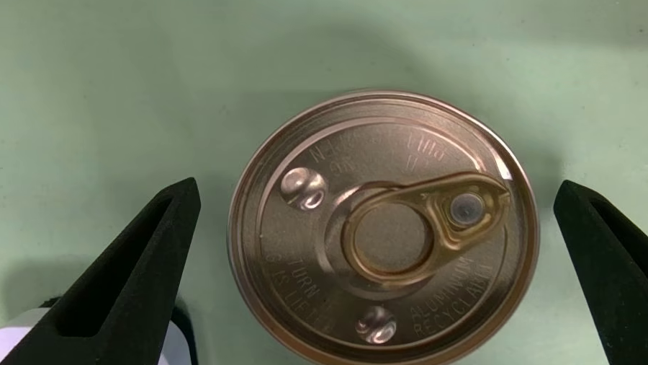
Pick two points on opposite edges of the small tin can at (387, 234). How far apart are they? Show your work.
Real span ≈ 6.8 cm
Edge pixels: (228, 234), (538, 234)
Apparent span = 538 - 228 = 310 px
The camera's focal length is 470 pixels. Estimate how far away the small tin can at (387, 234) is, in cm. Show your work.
Depth = focal length · real span / apparent span = 470 · 6.8 / 310 = 10.3 cm
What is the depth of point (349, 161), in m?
0.097
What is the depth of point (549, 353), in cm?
14.8
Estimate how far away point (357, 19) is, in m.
0.120
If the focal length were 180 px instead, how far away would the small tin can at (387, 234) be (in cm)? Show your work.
Depth = focal length · real span / apparent span = 180 · 6.8 / 310 = 3.9 cm
